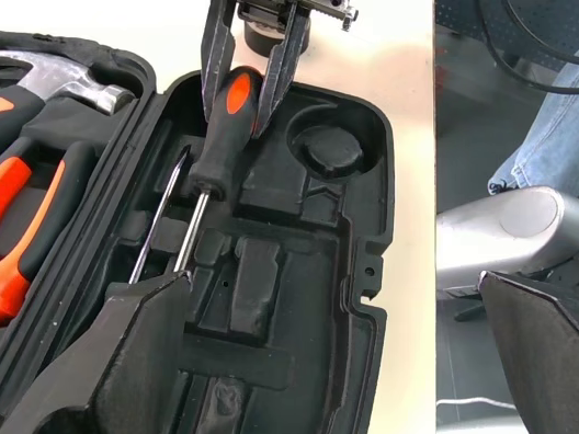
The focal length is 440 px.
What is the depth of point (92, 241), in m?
0.20
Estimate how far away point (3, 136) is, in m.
0.24
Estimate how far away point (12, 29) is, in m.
0.31
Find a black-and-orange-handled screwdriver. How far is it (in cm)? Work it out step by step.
Position in the image: (233, 117)
Edge pixels: (194, 163), (232, 175)
Apparent span = √((232 - 194)² + (175 - 163)²) = 40 px
Physical span ≈ 2.0 cm
Distance from the camera = focal length × physical span / apparent span = 440 × 2.0 / 40 = 22.0 cm
